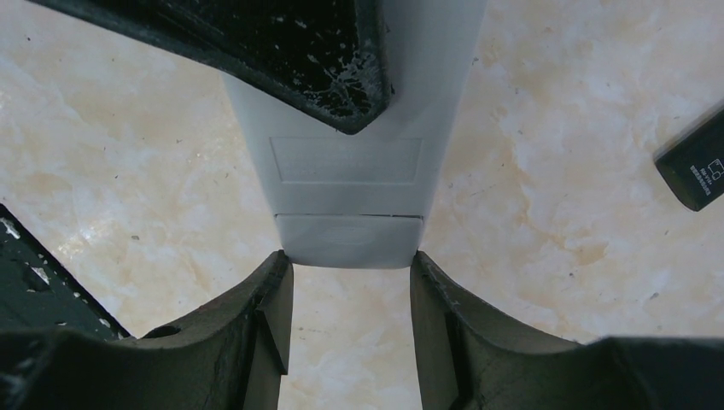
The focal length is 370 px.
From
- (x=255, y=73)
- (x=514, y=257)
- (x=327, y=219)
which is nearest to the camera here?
(x=255, y=73)

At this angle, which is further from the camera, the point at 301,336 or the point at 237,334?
the point at 301,336

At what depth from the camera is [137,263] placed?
221 millimetres

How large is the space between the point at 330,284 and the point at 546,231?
0.442 feet

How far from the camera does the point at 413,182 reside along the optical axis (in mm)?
99

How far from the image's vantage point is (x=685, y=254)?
228 mm

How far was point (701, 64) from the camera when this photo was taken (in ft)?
0.63

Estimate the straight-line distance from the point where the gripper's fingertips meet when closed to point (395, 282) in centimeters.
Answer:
8.8

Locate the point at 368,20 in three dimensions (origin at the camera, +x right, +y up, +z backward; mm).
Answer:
(1, 28, -55)

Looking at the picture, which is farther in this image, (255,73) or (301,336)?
(301,336)

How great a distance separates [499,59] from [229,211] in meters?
0.17

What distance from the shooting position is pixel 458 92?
7.9 centimetres

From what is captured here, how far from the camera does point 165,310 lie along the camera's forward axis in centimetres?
23.2

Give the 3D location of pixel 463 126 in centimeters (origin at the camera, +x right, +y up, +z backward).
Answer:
(5.5, 4.4, -20.0)

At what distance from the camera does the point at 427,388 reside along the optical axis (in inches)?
4.21

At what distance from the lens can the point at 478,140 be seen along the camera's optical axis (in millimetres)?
203

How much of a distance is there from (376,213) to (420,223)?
1.5cm

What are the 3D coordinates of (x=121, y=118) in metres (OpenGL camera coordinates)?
(-0.128, 0.047, -0.194)

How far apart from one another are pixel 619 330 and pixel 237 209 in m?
0.26

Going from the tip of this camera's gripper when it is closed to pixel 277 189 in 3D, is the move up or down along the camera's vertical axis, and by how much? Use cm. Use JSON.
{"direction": "up", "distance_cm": 2.6}

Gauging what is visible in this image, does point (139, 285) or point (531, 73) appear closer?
point (531, 73)

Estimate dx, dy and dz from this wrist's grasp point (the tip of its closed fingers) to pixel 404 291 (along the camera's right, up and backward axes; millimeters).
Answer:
(30, -32, -82)

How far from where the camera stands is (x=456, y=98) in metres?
0.08

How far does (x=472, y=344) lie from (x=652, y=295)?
244mm

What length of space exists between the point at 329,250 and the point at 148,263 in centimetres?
15.1

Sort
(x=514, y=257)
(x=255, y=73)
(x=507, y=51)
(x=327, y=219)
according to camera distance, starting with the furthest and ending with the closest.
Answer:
(x=514, y=257), (x=507, y=51), (x=327, y=219), (x=255, y=73)

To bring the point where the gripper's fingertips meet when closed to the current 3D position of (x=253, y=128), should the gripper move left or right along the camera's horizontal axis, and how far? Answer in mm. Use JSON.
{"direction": "left", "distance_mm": 22}
